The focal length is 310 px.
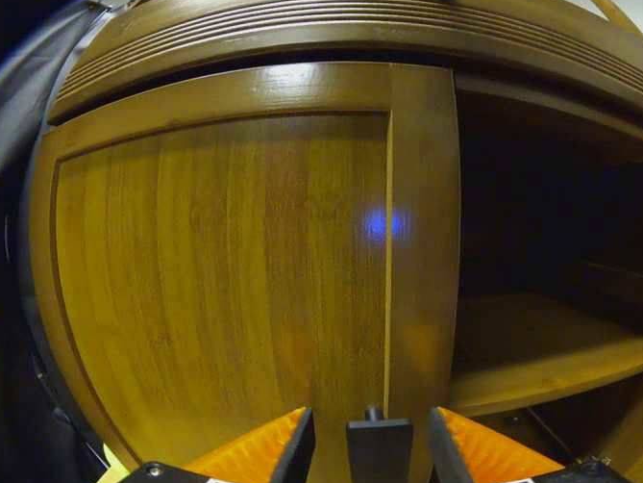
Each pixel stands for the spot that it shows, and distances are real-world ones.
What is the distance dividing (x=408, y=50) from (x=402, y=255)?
114 millimetres

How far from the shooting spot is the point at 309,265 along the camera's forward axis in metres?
0.134

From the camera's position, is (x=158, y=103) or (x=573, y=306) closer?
(x=158, y=103)

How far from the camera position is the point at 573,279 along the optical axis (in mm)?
322

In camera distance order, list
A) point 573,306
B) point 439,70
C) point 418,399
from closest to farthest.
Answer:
point 439,70, point 418,399, point 573,306

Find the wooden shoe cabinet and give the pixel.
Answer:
(373, 21)

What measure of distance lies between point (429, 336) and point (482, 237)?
0.350 meters

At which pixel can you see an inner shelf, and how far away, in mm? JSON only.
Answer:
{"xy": [546, 358], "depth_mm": 180}

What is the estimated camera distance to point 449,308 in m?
0.131

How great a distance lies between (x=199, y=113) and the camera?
128mm

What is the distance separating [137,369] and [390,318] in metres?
0.156

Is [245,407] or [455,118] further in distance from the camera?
[245,407]

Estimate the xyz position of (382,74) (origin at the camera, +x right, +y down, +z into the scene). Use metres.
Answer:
(0.023, -0.087, 0.119)

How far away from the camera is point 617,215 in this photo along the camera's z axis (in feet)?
0.758

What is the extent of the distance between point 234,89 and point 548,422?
0.606 m

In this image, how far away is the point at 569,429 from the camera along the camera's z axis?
0.253m

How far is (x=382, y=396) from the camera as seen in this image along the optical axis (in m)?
0.139

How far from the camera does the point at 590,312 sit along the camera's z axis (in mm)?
266

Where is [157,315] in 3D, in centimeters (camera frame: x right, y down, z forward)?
(-9.0, 4.1, 14.4)
